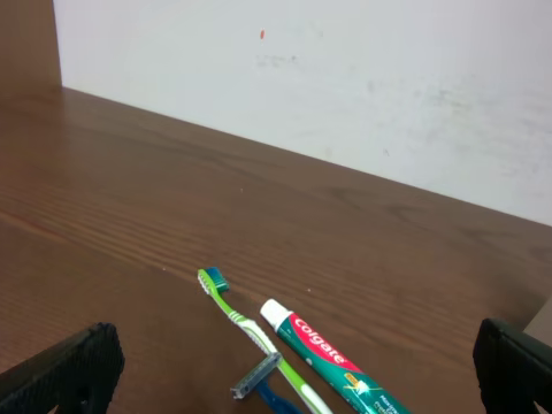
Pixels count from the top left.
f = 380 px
**Question:** how do i move the hand so it points straight at the toothpaste tube @ (315, 350), left/right and up/down
(in centimeters)
**Answer:** 2.0 cm right / 14.4 cm down

**Question:** Determine if the end effector, advanced 50 cm along its pointing direction, would still be short of the green toothbrush. (yes/no)
**Answer:** No

**Question:** Robot self-check: advance 20 cm in gripper direction; still short of the toothpaste tube @ (315, 350)? (yes/no)
**Answer:** No

**Question:** Determine the left-right offset of the green toothbrush from the fingertips. (in centimeters)
**Answer:** 6.9 cm left

